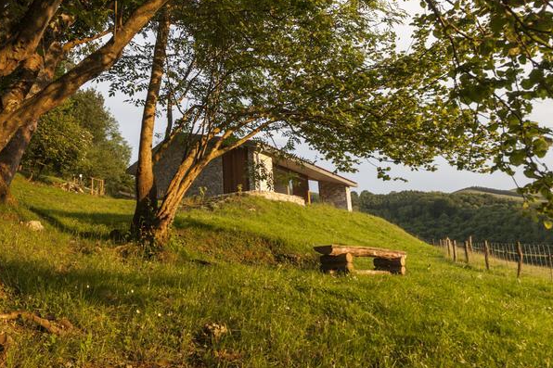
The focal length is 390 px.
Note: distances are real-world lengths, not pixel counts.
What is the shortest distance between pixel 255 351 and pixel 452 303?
15.4ft

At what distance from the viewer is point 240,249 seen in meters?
12.4

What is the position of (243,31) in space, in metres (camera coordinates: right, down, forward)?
(-0.94, -3.97, 10.38)

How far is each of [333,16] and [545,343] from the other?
344 inches

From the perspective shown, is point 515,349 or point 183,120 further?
point 183,120

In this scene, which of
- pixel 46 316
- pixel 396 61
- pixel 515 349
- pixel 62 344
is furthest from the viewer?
pixel 396 61

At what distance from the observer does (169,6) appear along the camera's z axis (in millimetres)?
10793

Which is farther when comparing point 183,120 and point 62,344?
point 183,120

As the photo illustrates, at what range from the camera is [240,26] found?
10229mm

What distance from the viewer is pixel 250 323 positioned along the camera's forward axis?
5329 mm

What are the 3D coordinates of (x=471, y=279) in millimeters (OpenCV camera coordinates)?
(5688, 2884, 12484)

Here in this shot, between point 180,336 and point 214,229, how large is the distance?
9291 millimetres

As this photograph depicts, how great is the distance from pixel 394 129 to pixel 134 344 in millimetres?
8524

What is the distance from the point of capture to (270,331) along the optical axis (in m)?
5.12

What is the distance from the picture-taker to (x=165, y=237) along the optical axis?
1057 cm

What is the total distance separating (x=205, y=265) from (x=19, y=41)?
5.99 meters

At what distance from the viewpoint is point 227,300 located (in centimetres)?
611

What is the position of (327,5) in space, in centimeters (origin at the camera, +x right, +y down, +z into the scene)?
(122, -467, 1078)

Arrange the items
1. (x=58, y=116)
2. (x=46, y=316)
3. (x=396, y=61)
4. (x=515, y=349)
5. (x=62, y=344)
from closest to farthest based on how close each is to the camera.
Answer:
1. (x=62, y=344)
2. (x=46, y=316)
3. (x=515, y=349)
4. (x=396, y=61)
5. (x=58, y=116)

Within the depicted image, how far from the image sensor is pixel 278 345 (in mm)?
4777

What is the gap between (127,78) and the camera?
37.4ft

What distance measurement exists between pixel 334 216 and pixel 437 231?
170 ft

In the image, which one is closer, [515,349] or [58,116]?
[515,349]
